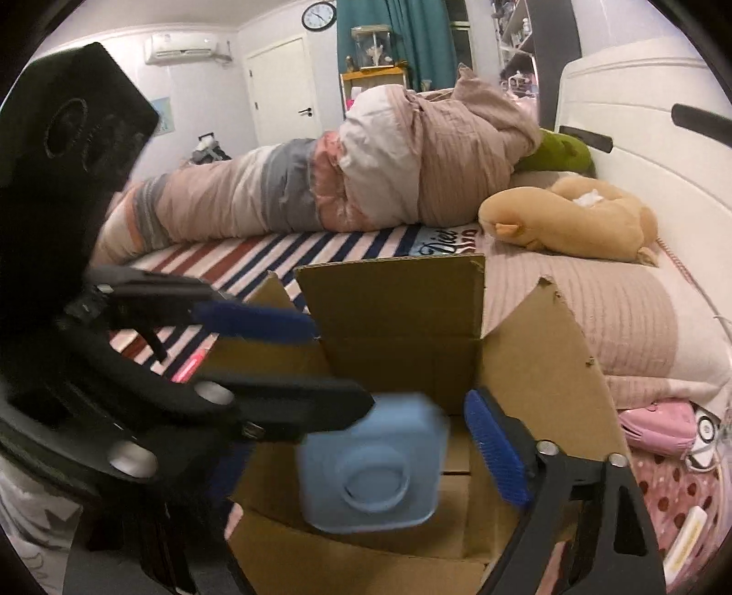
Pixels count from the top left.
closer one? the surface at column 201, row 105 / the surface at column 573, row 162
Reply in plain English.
The surface at column 573, row 162 is nearer.

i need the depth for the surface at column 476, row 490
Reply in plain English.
The surface at column 476, row 490 sits about 17.1cm away.

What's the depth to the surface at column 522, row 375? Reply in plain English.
Around 14.1cm.

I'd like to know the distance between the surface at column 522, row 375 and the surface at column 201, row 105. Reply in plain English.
Looks like 348.2cm.

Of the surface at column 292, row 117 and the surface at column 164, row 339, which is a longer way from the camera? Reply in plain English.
That would be the surface at column 292, row 117.

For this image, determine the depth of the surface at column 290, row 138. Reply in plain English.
288.9cm or so.

